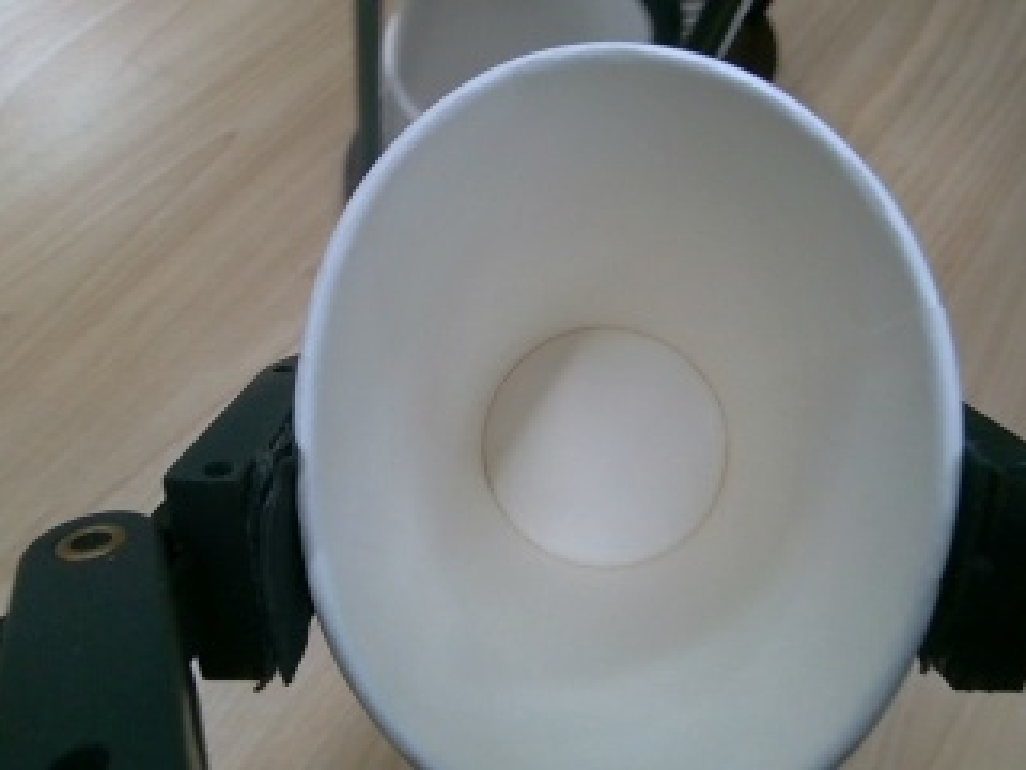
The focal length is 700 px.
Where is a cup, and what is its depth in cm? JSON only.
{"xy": [626, 434], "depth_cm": 13.9}
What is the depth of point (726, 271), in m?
0.103
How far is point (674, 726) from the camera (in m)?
0.079
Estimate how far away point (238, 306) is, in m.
0.215
